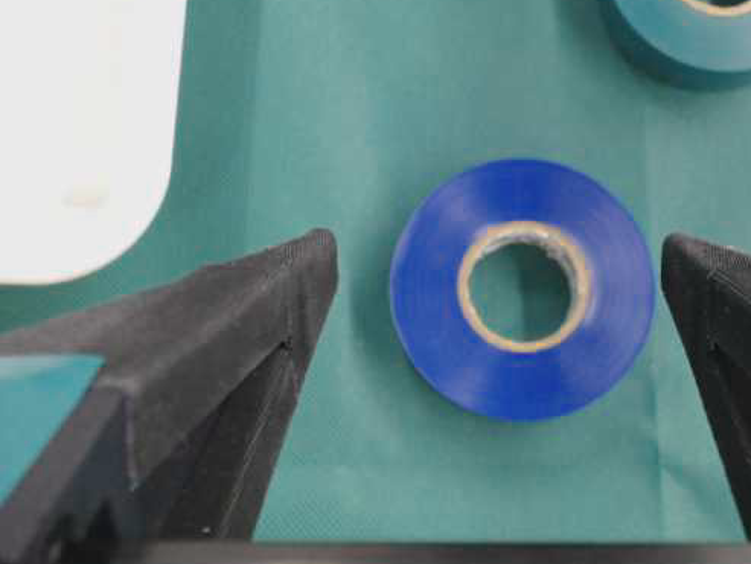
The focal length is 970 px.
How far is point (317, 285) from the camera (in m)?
0.155
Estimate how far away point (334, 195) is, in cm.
29.0
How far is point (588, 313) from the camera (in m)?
0.267
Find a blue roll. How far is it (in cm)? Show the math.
Location: (509, 201)
Endpoints: (522, 160), (522, 419)
Apparent size = 419 - 160 = 259 px
Physical size ≈ 7.2 cm
Distance = focal length * physical size / apparent size = 970 * 7.2 / 259 = 27.0 cm
